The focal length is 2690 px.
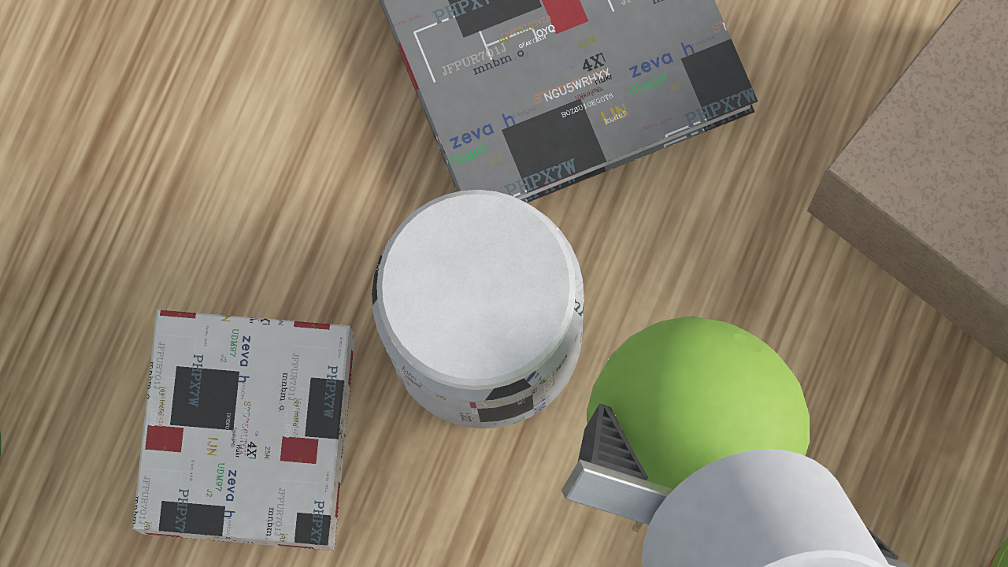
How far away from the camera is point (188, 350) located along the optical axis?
3.324 feet

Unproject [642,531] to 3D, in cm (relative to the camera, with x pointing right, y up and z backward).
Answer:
(5.3, -9.5, -102.7)

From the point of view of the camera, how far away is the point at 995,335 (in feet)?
3.309

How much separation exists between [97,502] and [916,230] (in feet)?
1.076

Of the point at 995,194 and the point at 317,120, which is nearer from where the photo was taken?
the point at 995,194

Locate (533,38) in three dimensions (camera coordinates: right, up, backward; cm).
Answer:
(1.1, 9.5, -104.2)

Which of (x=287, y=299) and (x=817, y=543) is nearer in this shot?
(x=817, y=543)

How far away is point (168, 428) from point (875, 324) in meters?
0.273

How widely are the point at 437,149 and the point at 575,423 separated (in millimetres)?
120

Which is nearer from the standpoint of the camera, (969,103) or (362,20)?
(969,103)

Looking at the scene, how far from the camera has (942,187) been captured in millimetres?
968

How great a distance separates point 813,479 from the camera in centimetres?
84.4

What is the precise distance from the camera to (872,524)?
1026 millimetres

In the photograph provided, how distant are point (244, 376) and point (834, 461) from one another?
227mm

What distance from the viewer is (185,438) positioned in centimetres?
100.8

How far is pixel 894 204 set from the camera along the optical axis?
967 millimetres

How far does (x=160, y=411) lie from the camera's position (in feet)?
3.312
